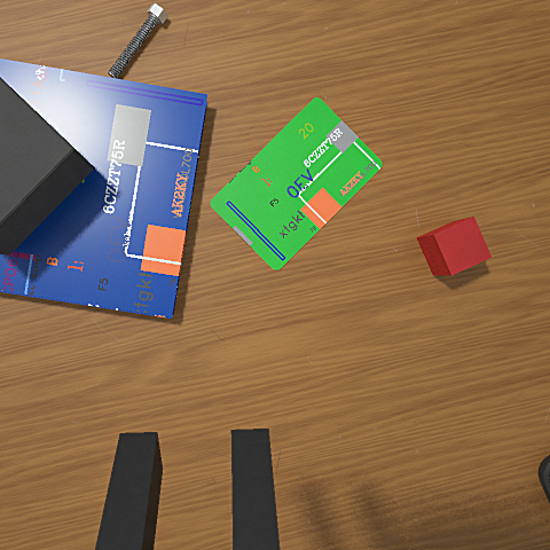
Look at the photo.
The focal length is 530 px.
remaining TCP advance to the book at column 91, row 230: 17 centimeters
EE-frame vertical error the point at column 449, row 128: 1 centimeter up
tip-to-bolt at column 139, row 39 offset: 4 centimeters left; 5 centimeters up; 23 centimeters forward
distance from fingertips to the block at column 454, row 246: 21 centimeters
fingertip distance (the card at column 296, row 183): 20 centimeters
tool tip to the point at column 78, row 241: 18 centimeters
